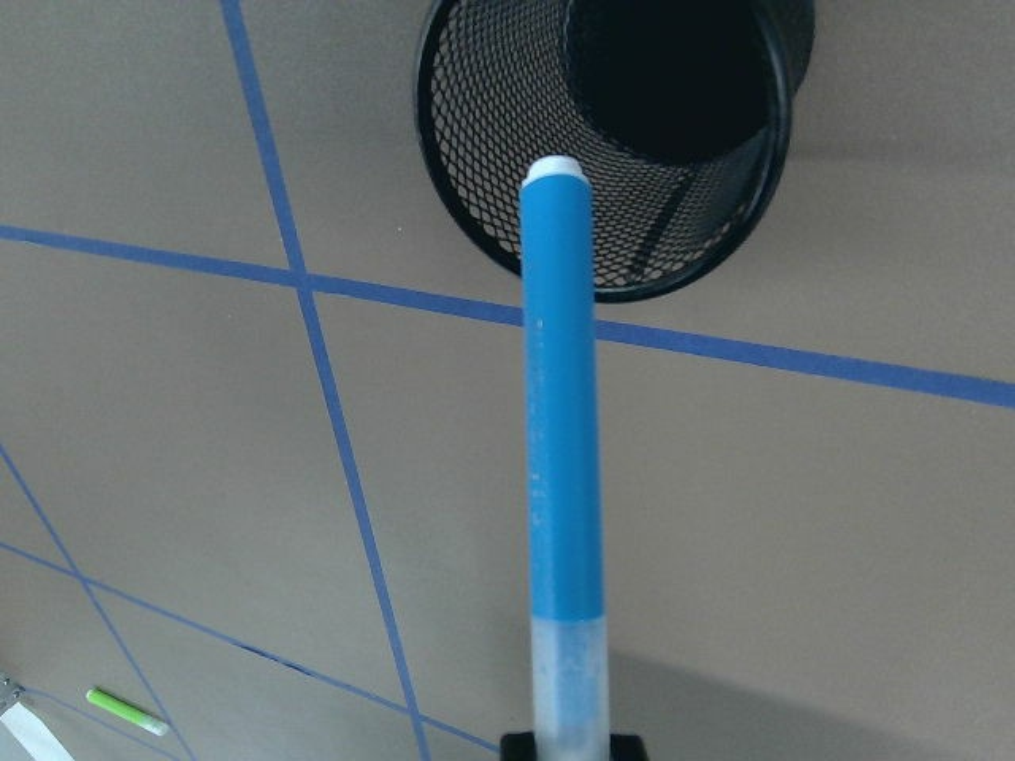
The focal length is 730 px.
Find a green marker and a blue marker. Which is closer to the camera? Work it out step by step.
Green marker: pixel (111, 704), depth ≈ 94.4 cm
Blue marker: pixel (565, 523), depth ≈ 13.9 cm
Depths: 13.9 < 94.4
Closer: blue marker
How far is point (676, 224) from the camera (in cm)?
21.1
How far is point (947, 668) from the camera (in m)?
0.345
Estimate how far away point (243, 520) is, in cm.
54.6
